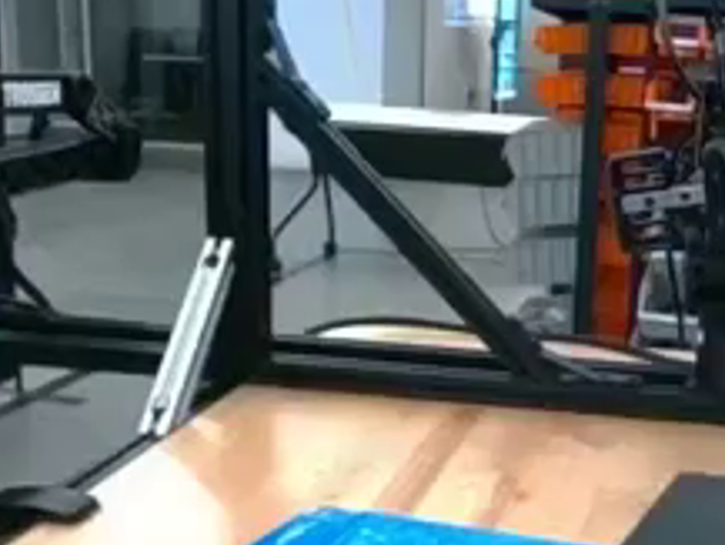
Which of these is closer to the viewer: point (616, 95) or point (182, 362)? point (182, 362)
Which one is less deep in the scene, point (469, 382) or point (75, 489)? point (75, 489)
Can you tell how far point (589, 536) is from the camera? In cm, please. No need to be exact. 56 cm
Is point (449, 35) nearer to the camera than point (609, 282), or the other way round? point (609, 282)
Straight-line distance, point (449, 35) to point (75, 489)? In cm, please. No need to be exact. 472 cm
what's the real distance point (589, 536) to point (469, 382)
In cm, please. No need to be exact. 23 cm
